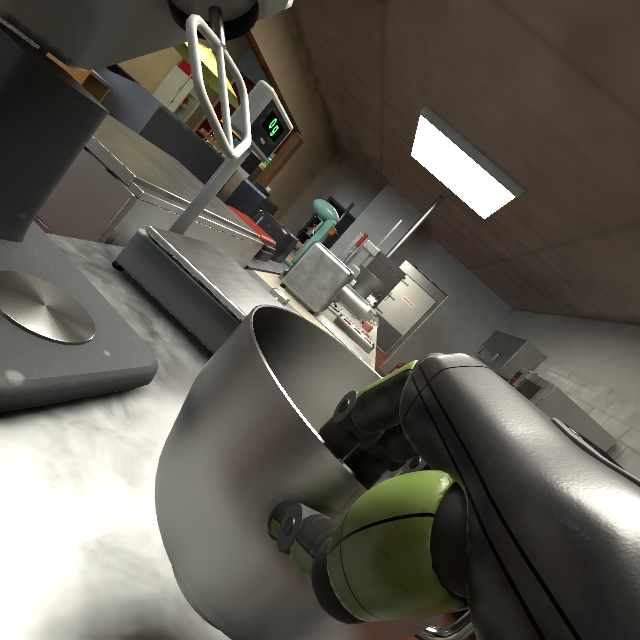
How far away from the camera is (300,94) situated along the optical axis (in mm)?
5929

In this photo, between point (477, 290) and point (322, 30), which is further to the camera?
point (477, 290)

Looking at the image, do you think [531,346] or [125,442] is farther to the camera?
[531,346]

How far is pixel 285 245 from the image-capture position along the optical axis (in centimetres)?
250.0

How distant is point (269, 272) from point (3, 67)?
5.739 feet

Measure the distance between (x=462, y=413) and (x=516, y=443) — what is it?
17 mm

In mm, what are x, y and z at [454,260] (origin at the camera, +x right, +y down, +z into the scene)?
(2758, -1220, 8853)

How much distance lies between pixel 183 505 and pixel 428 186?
252.29 inches

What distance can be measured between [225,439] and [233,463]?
0.012 m

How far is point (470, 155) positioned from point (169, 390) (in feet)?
13.372

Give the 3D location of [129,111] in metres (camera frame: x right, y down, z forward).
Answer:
(-2.063, -2.258, 4.676)

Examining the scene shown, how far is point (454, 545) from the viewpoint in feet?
0.279

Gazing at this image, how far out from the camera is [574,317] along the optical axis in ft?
19.805

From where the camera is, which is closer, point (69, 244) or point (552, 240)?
point (69, 244)

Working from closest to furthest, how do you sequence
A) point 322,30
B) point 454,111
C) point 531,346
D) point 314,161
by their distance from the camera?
1. point 454,111
2. point 322,30
3. point 531,346
4. point 314,161

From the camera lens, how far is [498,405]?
104mm

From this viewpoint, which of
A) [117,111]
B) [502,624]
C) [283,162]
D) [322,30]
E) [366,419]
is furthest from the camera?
[283,162]

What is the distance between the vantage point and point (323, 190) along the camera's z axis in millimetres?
9127

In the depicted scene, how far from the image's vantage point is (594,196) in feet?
10.378

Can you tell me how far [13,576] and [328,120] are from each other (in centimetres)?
785.1

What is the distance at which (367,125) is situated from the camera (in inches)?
231.20

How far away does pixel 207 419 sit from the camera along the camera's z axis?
209mm

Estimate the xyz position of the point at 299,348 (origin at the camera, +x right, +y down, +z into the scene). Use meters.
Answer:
(-0.016, 0.023, 0.347)
